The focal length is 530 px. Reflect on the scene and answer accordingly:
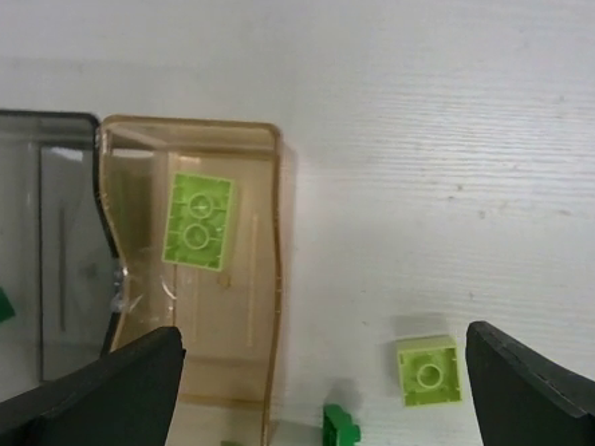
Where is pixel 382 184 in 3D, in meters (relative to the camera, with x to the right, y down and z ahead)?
(0.046, -0.021, 0.286)

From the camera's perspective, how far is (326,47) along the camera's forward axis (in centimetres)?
28.8

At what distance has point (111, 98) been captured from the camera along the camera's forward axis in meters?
0.31

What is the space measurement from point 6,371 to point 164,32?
0.22m

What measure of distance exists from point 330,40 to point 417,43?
4.6 centimetres

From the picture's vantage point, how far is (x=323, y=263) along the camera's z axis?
0.29 m

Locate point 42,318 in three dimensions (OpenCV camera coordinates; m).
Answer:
(-0.149, 0.056, 0.319)

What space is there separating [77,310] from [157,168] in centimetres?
9.7

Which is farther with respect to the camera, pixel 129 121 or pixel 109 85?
pixel 109 85

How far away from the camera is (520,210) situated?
275 millimetres

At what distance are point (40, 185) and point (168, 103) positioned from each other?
0.09 m

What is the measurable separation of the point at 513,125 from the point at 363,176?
0.273 feet

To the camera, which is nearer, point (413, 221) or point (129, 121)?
point (129, 121)

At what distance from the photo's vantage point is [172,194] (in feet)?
0.91

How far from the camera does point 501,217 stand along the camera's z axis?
27.7cm

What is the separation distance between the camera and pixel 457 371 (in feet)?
0.86

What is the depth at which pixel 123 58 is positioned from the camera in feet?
1.00

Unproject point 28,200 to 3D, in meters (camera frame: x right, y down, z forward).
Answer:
(-0.153, -0.012, 0.317)

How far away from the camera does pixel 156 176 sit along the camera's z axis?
0.983ft

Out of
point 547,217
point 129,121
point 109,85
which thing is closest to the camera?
point 129,121

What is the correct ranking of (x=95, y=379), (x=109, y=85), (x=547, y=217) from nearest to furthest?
(x=95, y=379)
(x=547, y=217)
(x=109, y=85)

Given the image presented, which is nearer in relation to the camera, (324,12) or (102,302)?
(324,12)

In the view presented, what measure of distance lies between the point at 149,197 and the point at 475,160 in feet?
0.58
